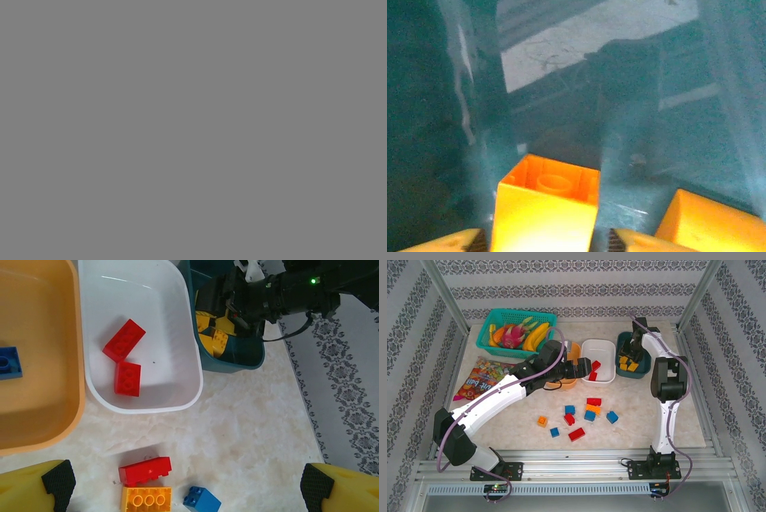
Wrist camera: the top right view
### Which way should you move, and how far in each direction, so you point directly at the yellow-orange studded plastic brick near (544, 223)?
Left by 0.1 centimeters; up by 1.0 centimeters.

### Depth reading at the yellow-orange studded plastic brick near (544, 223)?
8.7 centimeters.

